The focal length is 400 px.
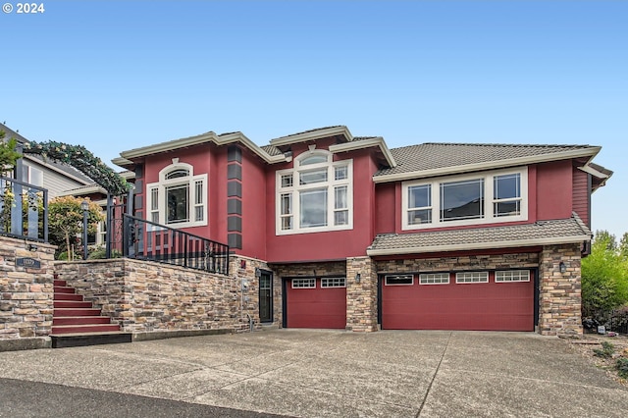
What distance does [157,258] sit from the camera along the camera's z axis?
11.5m

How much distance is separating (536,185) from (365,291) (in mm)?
6259

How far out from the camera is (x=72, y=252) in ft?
45.4

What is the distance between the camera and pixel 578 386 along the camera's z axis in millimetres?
5617

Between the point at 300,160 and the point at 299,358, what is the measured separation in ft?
27.9

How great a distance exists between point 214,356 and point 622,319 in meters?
15.3

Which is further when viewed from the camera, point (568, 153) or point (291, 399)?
point (568, 153)

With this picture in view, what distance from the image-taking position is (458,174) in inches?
520

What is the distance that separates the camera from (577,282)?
11.1m

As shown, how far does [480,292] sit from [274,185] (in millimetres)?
7850

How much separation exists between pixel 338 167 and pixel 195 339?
290 inches

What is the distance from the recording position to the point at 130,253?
32.1 feet

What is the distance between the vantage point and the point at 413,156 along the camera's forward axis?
15.2 meters

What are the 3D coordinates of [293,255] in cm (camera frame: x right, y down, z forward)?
(-71, 164, 1410)

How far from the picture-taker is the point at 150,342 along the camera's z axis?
827 cm

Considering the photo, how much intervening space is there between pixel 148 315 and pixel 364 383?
5.85 metres

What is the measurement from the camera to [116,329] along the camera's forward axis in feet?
27.6

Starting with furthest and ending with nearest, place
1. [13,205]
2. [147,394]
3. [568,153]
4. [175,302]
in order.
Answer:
[568,153]
[175,302]
[13,205]
[147,394]

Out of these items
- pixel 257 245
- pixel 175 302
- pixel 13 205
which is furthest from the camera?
pixel 257 245

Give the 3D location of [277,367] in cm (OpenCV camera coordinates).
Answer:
(-56, 240, 607)

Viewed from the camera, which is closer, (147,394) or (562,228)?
(147,394)

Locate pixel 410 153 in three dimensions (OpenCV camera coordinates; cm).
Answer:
(380, -218, 1573)
